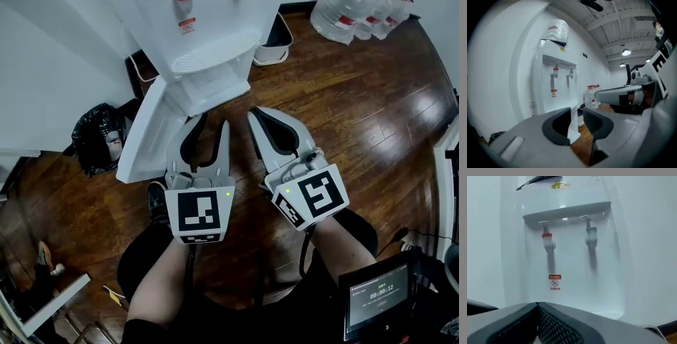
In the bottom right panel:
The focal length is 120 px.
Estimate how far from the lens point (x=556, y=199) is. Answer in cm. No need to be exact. It's 28 cm away.
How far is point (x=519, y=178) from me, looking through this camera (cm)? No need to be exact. I'd estimate 66 cm.
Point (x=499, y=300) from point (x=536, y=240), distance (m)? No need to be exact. Just about 0.39 m.
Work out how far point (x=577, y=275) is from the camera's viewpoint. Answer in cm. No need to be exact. Estimated at 32 cm.
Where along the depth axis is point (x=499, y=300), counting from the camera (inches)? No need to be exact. It's roughly 19 in from the lens.
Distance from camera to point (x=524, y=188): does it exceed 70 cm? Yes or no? No.
